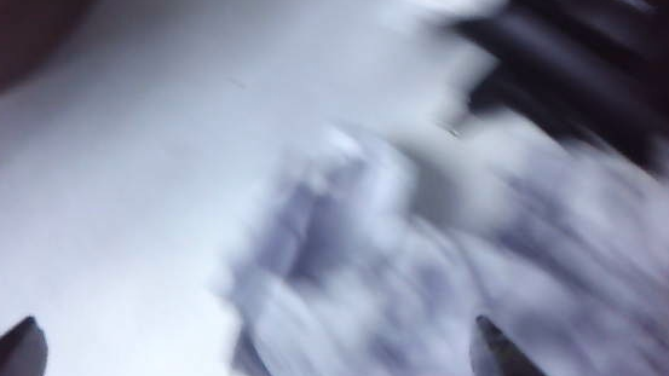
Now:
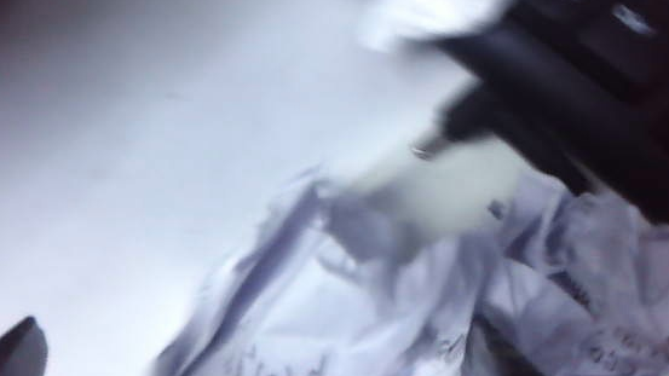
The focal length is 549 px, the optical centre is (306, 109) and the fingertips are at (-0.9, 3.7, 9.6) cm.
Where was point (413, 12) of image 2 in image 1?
out of view
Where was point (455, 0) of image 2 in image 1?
out of view
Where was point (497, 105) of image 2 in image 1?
[512, 81]
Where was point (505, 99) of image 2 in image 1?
[517, 76]
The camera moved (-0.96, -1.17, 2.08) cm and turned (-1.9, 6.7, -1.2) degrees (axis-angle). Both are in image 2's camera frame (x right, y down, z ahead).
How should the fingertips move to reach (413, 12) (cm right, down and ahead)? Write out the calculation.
Match in image 1: out of view, so can't triangulate
Depth ≈ 13.4 cm
Right of the camera = (x - centre x) · depth / focal length = (413 - 306) · 13.4 / 549 = 2.6 cm
Down from the camera = (y - centre y) · depth / focal length = (12 - 109) · 13.4 / 549 = -2.4 cm
Offset = (right, down, depth) - fingertips = (2.6, -2.4, 13.4) - (-0.9, 3.7, 9.6) = (3.5, -6.1, 3.8) cm
Between the fingers? no
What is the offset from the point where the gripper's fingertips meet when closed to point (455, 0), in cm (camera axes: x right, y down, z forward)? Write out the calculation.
Match in image 1: out of view, so can't triangulate
Depth ≈ 12.9 cm
Right of the camera = (x - centre x) · depth / focal length = (455 - 306) · 12.9 / 549 = 3.5 cm
Down from the camera = (y - centre y) · depth / focal length = (0 - 109) · 12.9 / 549 = -2.6 cm
Offset = (right, down, depth) - fingertips = (3.5, -2.6, 12.9) - (-0.9, 3.7, 9.6) = (4.4, -6.3, 3.3) cm
Between the fingers? no
